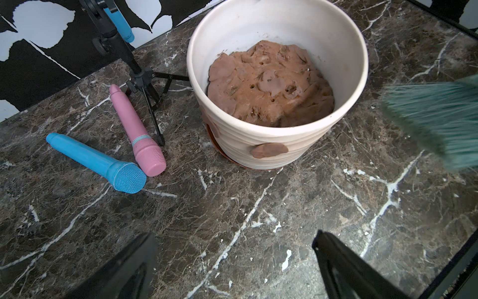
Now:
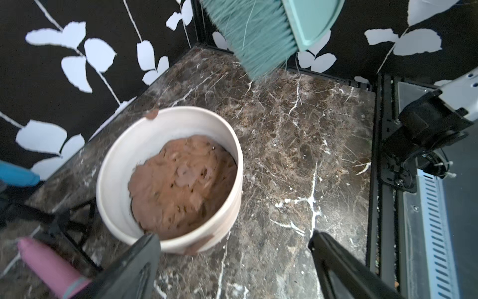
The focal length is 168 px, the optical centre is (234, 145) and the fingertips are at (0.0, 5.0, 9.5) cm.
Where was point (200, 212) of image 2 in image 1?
[274, 125]
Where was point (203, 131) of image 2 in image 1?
[305, 44]
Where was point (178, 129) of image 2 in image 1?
[278, 29]
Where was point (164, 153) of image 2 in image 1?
[253, 52]
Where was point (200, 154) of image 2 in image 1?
[292, 69]
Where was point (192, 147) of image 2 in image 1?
[285, 57]
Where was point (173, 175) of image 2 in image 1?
[257, 78]
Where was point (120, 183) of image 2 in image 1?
[204, 62]
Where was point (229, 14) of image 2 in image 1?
out of view
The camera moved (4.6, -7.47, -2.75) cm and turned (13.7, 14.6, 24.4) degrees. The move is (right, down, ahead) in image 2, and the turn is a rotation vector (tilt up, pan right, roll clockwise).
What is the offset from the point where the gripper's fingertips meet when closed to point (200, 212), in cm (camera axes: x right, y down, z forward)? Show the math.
In image 1: (274, 125)
Lens distortion: small, but non-square pixels can throw off triangulation
Estimated depth ≈ 25.5 cm
Right of the camera ≈ -5.3 cm
Down from the camera ≈ 9.7 cm
Offset = (right, down, depth) − fingertips = (-5.3, 9.7, 25.5) − (0.0, 5.0, 9.5) = (-5.3, 4.7, 16.0) cm
Between the fingers? no
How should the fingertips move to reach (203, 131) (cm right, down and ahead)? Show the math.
In image 1: (305, 44)
Lens distortion: small
With the camera's turn undone = (305, 44) rotated by (-13.7, -14.6, -24.4) degrees = (222, 86)
Shift in y = 86 − 131 = -45 px
Pixels from centre = 86 − 145 = -59 px
Depth = (focal length × move down − pixels from centre × move ahead) / shift = (168 × (-7.47) − (-59) × (-2.75)) / (-45) = (-1254.96 − 162.25) / (-45) = -1417.21 / (-45) = 31.5 cm
Right of the camera ≈ -5.9 cm
Down from the camera ≈ -2.3 cm
Offset = (right, down, depth) − fingertips = (-5.9, -2.3, 31.5) − (0.0, 5.0, 9.5) = (-5.9, -7.3, 22.0) cm
Between the fingers? no
